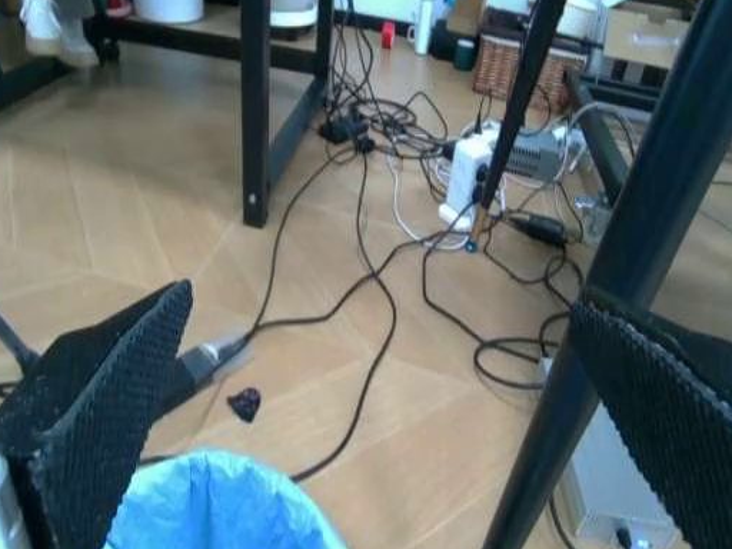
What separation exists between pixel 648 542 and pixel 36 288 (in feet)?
3.66

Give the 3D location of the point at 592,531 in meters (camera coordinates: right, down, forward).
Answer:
(0.327, 0.279, 0.674)

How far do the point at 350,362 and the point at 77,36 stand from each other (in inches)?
51.24

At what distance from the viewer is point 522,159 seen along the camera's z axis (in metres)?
1.50

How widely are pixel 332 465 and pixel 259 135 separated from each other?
0.58m

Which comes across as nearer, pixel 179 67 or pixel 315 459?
pixel 315 459

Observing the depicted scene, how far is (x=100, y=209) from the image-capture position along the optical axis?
109.8cm

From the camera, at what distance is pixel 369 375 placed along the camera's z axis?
842 millimetres

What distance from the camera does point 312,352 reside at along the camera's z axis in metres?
0.86

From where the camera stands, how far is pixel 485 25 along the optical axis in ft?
6.53

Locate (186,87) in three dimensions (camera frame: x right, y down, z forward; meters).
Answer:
(-0.671, -0.522, 1.708)

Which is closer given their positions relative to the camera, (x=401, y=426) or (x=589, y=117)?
(x=401, y=426)

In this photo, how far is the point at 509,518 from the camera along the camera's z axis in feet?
1.43

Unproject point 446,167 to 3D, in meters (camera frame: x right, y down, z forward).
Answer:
(0.253, -0.249, 1.476)

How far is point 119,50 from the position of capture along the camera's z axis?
6.039 feet

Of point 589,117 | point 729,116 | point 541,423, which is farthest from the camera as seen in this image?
point 589,117

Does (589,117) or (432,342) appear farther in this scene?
(589,117)

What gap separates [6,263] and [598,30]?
82.94 inches

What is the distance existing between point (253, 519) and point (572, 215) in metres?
1.23

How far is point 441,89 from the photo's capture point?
2.04 metres

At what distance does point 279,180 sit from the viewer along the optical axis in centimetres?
129.1

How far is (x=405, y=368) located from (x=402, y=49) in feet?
6.01

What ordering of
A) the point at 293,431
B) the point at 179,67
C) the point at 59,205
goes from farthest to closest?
1. the point at 179,67
2. the point at 59,205
3. the point at 293,431
